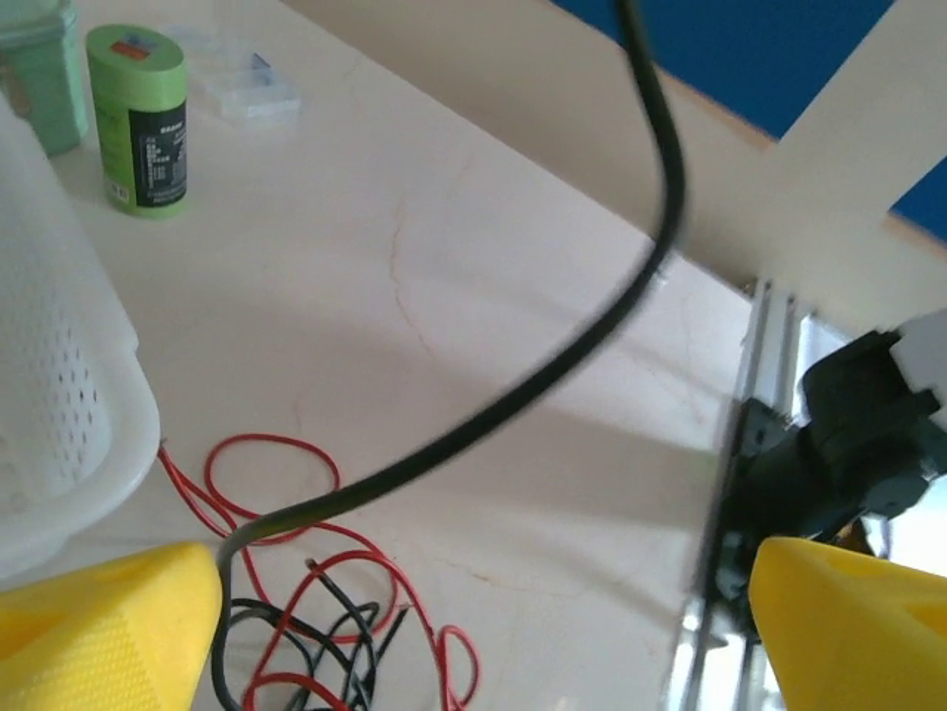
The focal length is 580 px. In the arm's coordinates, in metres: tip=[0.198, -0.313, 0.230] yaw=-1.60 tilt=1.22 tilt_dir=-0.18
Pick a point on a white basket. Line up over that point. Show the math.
White basket: pixel (80, 433)
Going straight down, the gripper lands: below the picture
Offset right in the picture ≈ -0.116 m
Offset up in the picture ≈ 0.097 m
Picture right, in the arm's axes = (cos(yaw), sin(yaw)) = (cos(-1.60), sin(-1.60)) = (-0.029, -1.000)
Picture up, in the arm's axes = (-sin(yaw), cos(yaw)) = (1.000, -0.029)
Move = offset right * picture right + offset up * picture up = -0.116 * (-0.029, -1.000) + 0.097 * (1.000, -0.029) = (0.100, 0.113) m
Goal = tip + move = (0.198, -0.313) + (0.100, 0.113) = (0.298, -0.200) m
Distance to move = sqrt(0.100^2 + 0.113^2) = 0.151 m
Lined up before moving (within 0.02 m)? 0.151 >= 0.02, so no
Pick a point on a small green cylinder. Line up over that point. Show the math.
Small green cylinder: pixel (136, 65)
Going straight down, the gripper lands: below the picture
Offset right in the picture ≈ -0.165 m
Offset up in the picture ≈ 0.297 m
Picture right, in the arm's axes = (cos(yaw), sin(yaw)) = (cos(-1.60), sin(-1.60)) = (-0.029, -1.000)
Picture up, in the arm's axes = (-sin(yaw), cos(yaw)) = (1.000, -0.029)
Move = offset right * picture right + offset up * picture up = -0.165 * (-0.029, -1.000) + 0.297 * (1.000, -0.029) = (0.302, 0.156) m
Goal = tip + move = (0.198, -0.313) + (0.302, 0.156) = (0.500, -0.157) m
Distance to move = sqrt(0.302^2 + 0.156^2) = 0.340 m
Lined up before moving (within 0.02 m)? 0.340 >= 0.02, so no
